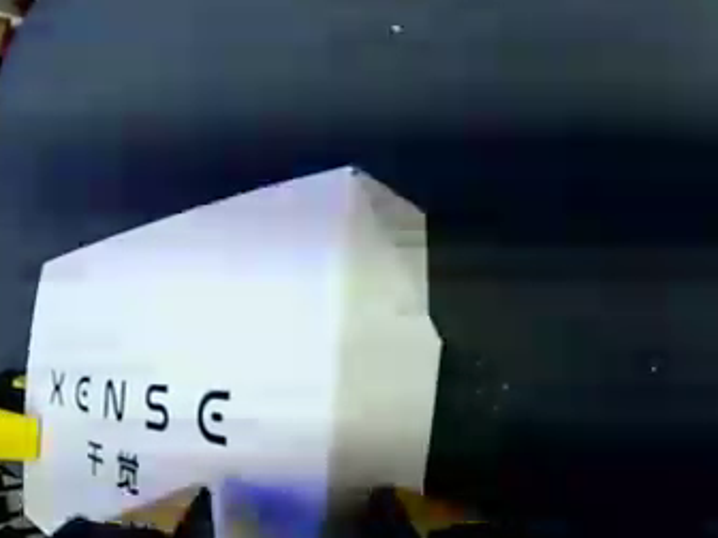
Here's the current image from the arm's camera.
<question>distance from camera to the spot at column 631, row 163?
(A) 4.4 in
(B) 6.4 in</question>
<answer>(A) 4.4 in</answer>
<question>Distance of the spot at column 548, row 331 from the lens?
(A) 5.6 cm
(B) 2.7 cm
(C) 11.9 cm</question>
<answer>(C) 11.9 cm</answer>
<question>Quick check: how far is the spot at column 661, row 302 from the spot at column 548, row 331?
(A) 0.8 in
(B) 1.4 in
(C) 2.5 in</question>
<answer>(B) 1.4 in</answer>
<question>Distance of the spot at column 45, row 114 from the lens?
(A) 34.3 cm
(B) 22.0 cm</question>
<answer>(A) 34.3 cm</answer>
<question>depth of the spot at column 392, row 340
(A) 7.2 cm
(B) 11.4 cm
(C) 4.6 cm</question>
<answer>(B) 11.4 cm</answer>
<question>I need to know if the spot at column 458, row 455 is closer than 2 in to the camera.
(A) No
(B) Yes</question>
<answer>(A) No</answer>
